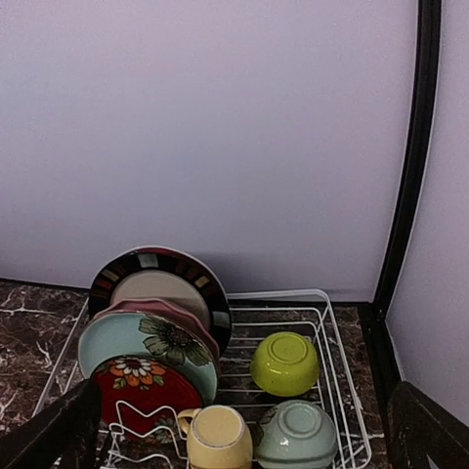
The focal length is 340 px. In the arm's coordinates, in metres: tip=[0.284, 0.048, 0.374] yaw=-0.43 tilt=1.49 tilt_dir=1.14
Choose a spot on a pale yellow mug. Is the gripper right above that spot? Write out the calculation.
Pale yellow mug: at (218, 432)
Spot straight below the gripper: below the picture
Gap right in the picture ≈ -0.031 m
Gap up in the picture ≈ 0.109 m
Picture right, in the arm's axes = (cos(yaw), sin(yaw)) = (cos(-0.43), sin(-0.43)) = (0.909, -0.417)
Picture up, in the arm's axes = (-sin(yaw), cos(yaw)) = (0.417, 0.909)
Move = gap right × picture right + gap up × picture up = -0.031 × (0.909, -0.417) + 0.109 × (0.417, 0.909) = (0.017, 0.112) m
Goal = tip + move = (0.284, 0.048) + (0.017, 0.112) = (0.301, 0.160) m
Length of the move = √(0.017² + 0.112²) = 0.113 m
Lined up (within 0.02 m)? 0.113 ≥ 0.02, so no
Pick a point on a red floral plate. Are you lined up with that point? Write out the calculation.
Red floral plate: at (138, 380)
Spot straight below the gripper: below the picture
Gap right in the picture ≈ -0.142 m
Gap up in the picture ≈ 0.187 m
Picture right, in the arm's axes = (cos(yaw), sin(yaw)) = (cos(-0.43), sin(-0.43)) = (0.909, -0.417)
Picture up, in the arm's axes = (-sin(yaw), cos(yaw)) = (0.417, 0.909)
Move = gap right × picture right + gap up × picture up = -0.142 × (0.909, -0.417) + 0.187 × (0.417, 0.909) = (-0.051, 0.229) m
Goal = tip + move = (0.284, 0.048) + (-0.051, 0.229) = (0.233, 0.277) m
Length of the move = √((-0.051)² + 0.229²) = 0.235 m
Lined up (within 0.02 m)? 0.235 ≥ 0.02, so no
